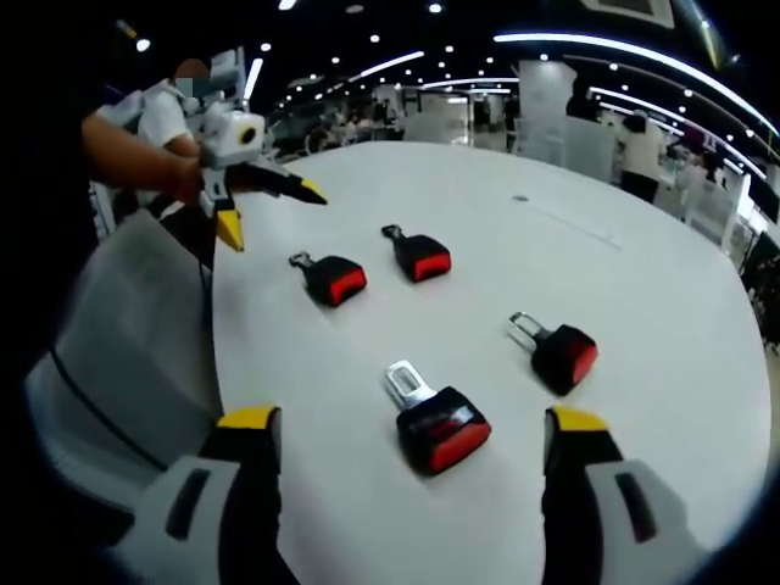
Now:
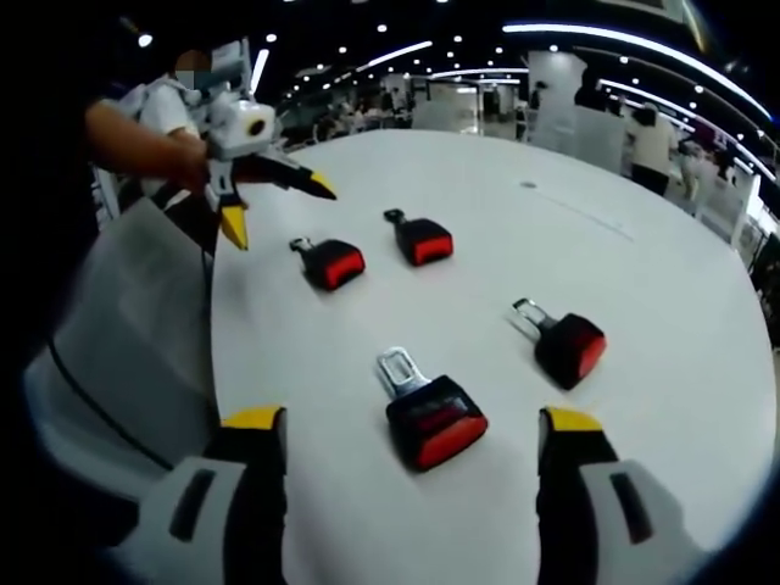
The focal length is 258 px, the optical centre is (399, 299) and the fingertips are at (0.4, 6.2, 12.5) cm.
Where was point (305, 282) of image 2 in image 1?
[307, 297]
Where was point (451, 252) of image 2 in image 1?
[449, 268]
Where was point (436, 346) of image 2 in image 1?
[436, 359]
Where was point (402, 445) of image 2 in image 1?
[412, 452]
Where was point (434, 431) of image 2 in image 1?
[443, 438]
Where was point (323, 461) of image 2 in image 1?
[335, 470]
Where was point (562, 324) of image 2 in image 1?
[556, 335]
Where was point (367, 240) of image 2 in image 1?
[367, 257]
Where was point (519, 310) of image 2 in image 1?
[516, 323]
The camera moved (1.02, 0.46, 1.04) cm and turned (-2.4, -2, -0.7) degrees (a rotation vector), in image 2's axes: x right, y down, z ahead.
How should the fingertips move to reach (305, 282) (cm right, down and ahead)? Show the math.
Same point in image 1: (307, 297)
Lens distortion: small
Corrected for the turn = (307, 297) rotated by (2.4, 2, 0.7) degrees = (317, 285)
Parallax in x = 317 - 305 = 12 px
Pixels from centre = 317 - 399 = -82 px
Depth = (focal length * move right - pixels from centre * move ahead) / parallax = (258 * 1.02 - (-82) * 1.04) / 12 = (263.16 - (-85.28)) / 12 = 348.44 / 12 = 29.0 cm
Right of the camera ≈ -11.1 cm
Down from the camera ≈ -2.0 cm
From the fingertips = (right, down, depth) - fingertips = (-11.1, -2.0, 29.0) - (0.4, 6.2, 12.5) = (-11.5, -8.2, 16.5) cm
Would closing now pinch that exact spot? no
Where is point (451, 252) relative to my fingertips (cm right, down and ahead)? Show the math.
Same point in image 1: (449, 268)
Lens distortion: small
Corrected for the turn = (449, 268) rotated by (2.4, 2, 0.7) degrees = (459, 257)
Parallax in x = 459 - 451 = 8 px, too small to triangulate
Depth ≈ 28.0 cm
Right of the camera ≈ 5.8 cm
Down from the camera ≈ -5.1 cm
From the fingertips = (right, down, depth) - fingertips = (5.8, -5.1, 28.0) - (0.4, 6.2, 12.5) = (5.4, -11.3, 15.5) cm
Would closing now pinch that exact spot? no
